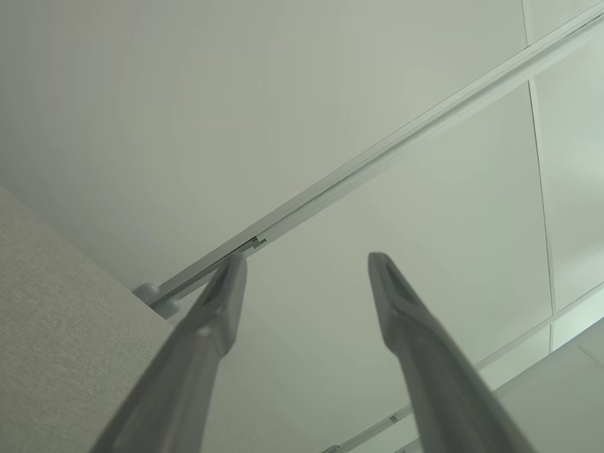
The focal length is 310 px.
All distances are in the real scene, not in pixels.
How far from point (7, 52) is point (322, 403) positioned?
3.889 feet

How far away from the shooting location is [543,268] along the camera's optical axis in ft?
3.38

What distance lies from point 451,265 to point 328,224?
0.44 meters

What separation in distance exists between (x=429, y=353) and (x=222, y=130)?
60.6 cm

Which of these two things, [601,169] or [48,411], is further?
[601,169]

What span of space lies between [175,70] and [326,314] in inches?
27.07

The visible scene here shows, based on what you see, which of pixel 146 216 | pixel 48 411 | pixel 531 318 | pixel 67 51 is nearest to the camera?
pixel 48 411

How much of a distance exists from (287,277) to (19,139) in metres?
0.59

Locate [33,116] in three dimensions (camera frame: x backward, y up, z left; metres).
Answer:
(-0.518, 0.183, 0.447)

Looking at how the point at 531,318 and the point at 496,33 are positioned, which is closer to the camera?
the point at 496,33

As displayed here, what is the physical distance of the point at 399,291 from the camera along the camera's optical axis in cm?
8.5

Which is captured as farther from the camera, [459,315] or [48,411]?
[459,315]

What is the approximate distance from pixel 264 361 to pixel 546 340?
1.18 m

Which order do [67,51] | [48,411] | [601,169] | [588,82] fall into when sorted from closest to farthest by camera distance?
[48,411] → [67,51] → [588,82] → [601,169]

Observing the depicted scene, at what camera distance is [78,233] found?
61.6 cm

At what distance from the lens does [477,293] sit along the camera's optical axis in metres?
1.00

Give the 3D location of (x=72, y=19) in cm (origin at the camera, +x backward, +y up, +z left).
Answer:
(-48.1, 31.9, 35.3)

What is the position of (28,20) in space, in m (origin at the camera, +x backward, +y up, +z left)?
(-0.466, 0.312, 0.413)

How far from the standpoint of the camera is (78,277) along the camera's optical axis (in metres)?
0.34

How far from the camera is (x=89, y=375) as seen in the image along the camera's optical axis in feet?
0.85

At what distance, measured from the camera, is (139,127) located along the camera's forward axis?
0.57 meters

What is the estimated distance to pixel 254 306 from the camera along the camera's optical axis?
2.653 ft

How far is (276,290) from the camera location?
0.81 meters
